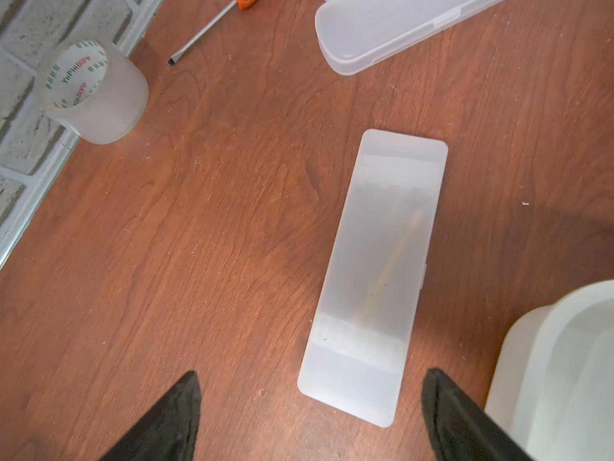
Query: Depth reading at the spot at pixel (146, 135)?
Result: Roughly 12.2 inches.
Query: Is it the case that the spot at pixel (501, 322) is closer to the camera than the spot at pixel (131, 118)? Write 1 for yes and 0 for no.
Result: 1
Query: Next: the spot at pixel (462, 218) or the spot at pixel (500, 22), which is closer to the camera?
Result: The spot at pixel (462, 218).
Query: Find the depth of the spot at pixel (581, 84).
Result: Roughly 8.9 inches.
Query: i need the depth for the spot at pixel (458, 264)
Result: Roughly 8.4 inches.
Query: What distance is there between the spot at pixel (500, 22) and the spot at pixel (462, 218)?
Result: Roughly 7.2 inches.
